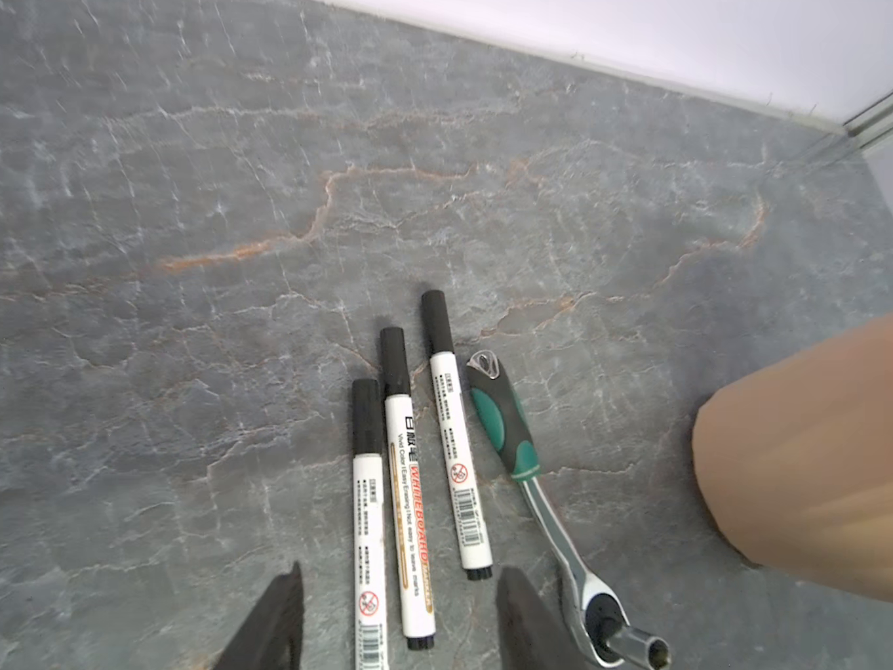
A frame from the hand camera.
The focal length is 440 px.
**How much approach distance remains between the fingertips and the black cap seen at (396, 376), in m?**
0.131

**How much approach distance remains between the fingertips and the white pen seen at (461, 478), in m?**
0.104

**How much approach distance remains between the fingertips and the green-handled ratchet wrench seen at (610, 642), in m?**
0.064

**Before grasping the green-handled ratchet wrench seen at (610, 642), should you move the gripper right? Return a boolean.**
True

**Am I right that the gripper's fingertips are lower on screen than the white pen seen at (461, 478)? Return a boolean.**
True

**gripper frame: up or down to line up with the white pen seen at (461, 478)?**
down

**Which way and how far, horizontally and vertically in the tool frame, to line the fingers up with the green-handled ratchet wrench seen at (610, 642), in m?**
right 0.105, down 0.121

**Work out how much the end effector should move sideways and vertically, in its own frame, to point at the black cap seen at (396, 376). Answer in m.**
right 0.005, down 0.026

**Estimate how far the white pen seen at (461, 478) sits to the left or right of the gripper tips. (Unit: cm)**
right 3.7

